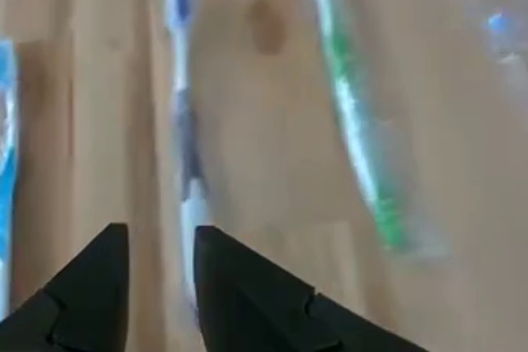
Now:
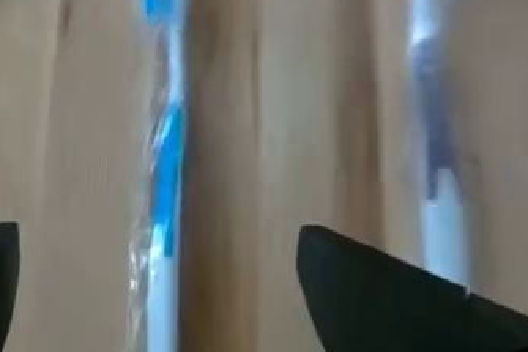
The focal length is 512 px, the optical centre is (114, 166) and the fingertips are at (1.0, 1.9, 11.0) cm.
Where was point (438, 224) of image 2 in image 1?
[190, 218]
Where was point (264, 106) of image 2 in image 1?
[75, 143]
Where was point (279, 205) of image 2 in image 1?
[86, 209]
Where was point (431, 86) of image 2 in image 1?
[185, 121]
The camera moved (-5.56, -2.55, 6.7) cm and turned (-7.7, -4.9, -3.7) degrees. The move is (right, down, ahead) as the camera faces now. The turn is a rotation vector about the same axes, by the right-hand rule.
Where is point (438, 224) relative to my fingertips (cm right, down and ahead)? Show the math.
Same point in image 1: (190, 218)
Lens distortion: small
Corrected for the turn = (190, 218) rotated by (7.7, 4.9, 3.7) degrees = (234, 156)
Parallax in x = 234 − 438 = -204 px
Pixels from centre = 234 − 114 = 120 px
Depth = (focal length × move right − pixels from centre × move ahead) / parallax = (512 × (-5.56) − 120 × 6.7) / (-204) = (-2846.72 − 804) / (-204) = -3650.72 / (-204) = 17.9 cm
Right of the camera ≈ 11.5 cm
Down from the camera ≈ 2.0 cm
From the fingertips = (right, down, depth) − fingertips = (11.5, 2.0, 17.9) − (1.0, 1.9, 11.0) = (10.5, 0.1, 6.9) cm
Is that point where the fingertips would close? no
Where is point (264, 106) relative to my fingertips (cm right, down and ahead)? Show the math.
Same point in image 1: (75, 143)
Lens distortion: small
Corrected for the turn = (75, 143) rotated by (7.7, 4.9, 3.7) degrees = (122, 72)
Parallax in x = 122 − 264 = -142 px
Pixels from centre = 122 − 114 = 8 px
Depth = (focal length × move right − pixels from centre × move ahead) / parallax = (512 × (-5.56) − 8 × 6.7) / (-142) = (-2846.72 − 53.6) / (-142) = -2900.32 / (-142) = 20.4 cm
Right of the camera = (x − centre x) × depth / focal length = (264 − 114) × 20.4 / 512 = 6.0 cm
Down from the camera = (y − centre y) × depth / focal length = (106 − 166) × 20.4 / 512 = -2.4 cm
From the fingertips = (right, down, depth) − fingertips = (6.0, -2.4, 20.4) − (1.0, 1.9, 11.0) = (5.0, -4.3, 9.4) cm
Is that point where the fingertips would close? no
